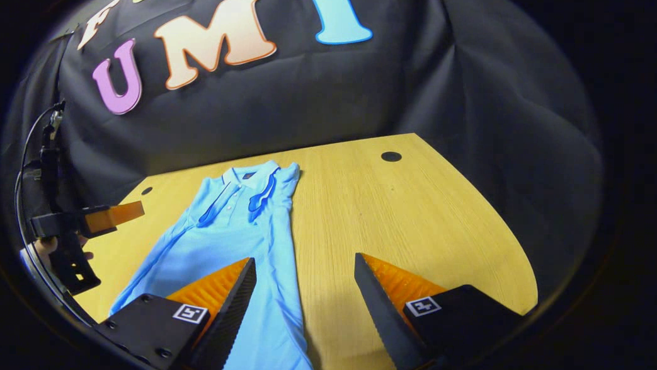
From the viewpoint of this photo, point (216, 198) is 427 millimetres away.
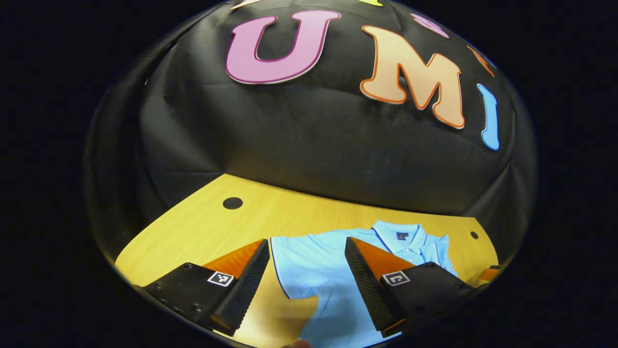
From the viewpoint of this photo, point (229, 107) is 329 millimetres away.
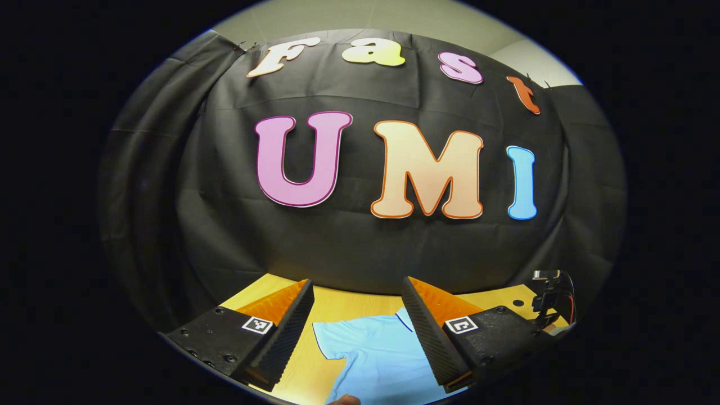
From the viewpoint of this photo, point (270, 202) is 492 millimetres away.
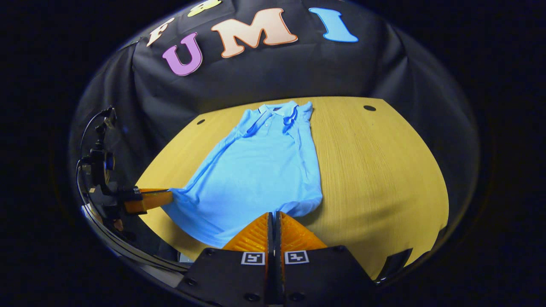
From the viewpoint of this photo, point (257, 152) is 371 millimetres away.
